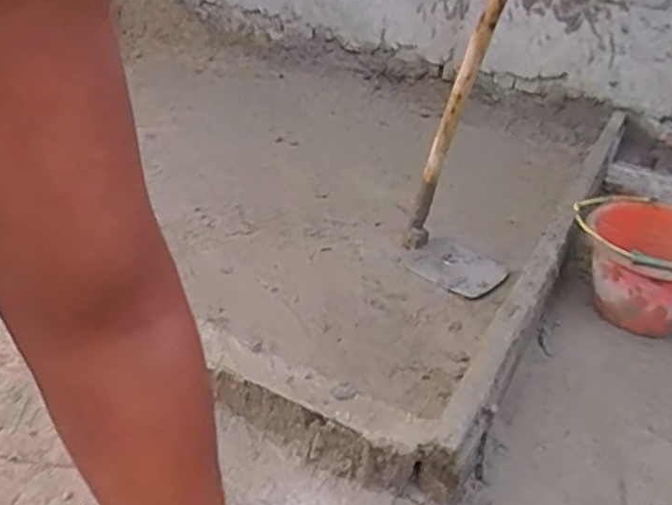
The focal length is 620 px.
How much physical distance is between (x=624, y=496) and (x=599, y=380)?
234mm

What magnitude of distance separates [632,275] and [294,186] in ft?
3.133

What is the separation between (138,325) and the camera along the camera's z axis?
0.331 meters

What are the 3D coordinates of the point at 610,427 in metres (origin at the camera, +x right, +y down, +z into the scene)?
(0.470, 0.298, 1.059)

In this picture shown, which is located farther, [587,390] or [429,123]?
[429,123]

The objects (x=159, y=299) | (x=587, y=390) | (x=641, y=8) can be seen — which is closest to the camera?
(x=159, y=299)

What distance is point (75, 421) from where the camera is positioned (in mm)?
353

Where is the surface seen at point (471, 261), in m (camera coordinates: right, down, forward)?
(0.324, 0.022, 1.474)

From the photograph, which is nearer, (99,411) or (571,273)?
(99,411)

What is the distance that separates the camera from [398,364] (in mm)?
1187

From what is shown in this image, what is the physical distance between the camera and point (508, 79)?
226.1 centimetres

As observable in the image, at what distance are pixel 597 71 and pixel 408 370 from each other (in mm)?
1680

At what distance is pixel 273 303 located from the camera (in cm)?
131.2

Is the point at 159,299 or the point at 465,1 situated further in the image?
the point at 465,1

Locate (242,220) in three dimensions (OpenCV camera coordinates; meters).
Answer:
(-0.240, -0.083, 1.602)

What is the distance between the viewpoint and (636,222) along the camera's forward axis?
1.246 meters

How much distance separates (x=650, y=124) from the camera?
229.7cm

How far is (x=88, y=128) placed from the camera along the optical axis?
272 mm

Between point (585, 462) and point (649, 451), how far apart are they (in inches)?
4.92

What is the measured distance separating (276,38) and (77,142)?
8.341 feet

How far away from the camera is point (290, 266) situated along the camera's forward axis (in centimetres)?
142.8

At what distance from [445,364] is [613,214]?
0.470m

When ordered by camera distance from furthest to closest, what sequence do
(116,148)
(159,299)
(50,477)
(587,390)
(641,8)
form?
1. (641,8)
2. (587,390)
3. (50,477)
4. (159,299)
5. (116,148)
